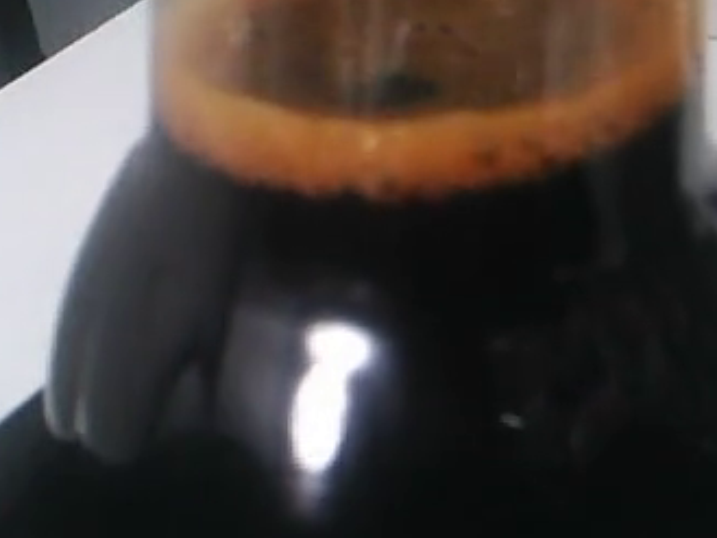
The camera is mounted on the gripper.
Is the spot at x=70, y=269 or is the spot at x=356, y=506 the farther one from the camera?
the spot at x=70, y=269
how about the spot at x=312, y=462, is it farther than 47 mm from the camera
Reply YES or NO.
YES
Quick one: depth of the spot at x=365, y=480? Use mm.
roughly 80 mm
